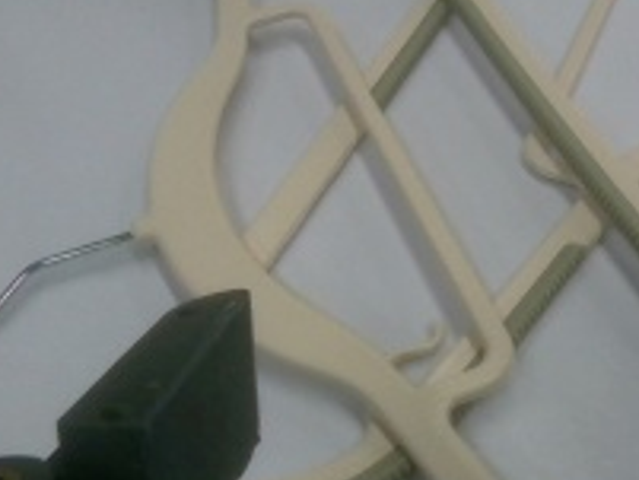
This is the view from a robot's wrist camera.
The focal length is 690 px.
Is it the case that pixel (341, 316) is closer to the camera than pixel (383, 437)? True or false?

false

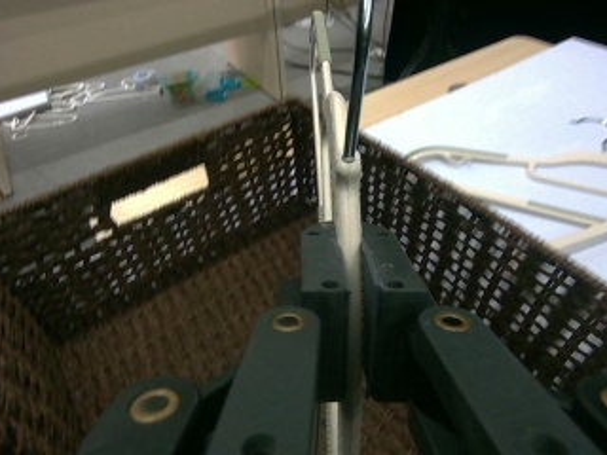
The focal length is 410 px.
Is it the case that pixel (99, 50) is closer to the camera than pixel (600, 330)? True or false?

false

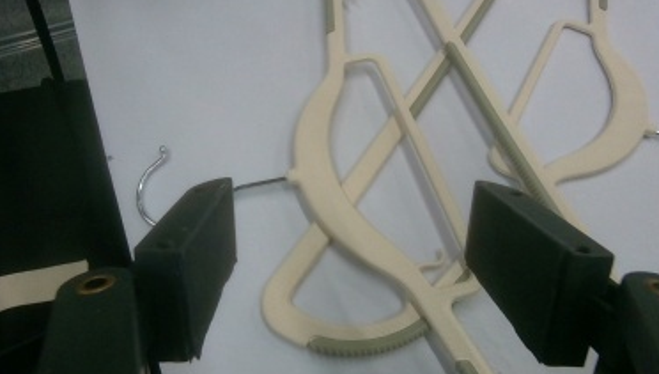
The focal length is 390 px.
Is it the case that pixel (401, 160) is closer to the camera than pixel (268, 50)? True or false?

true

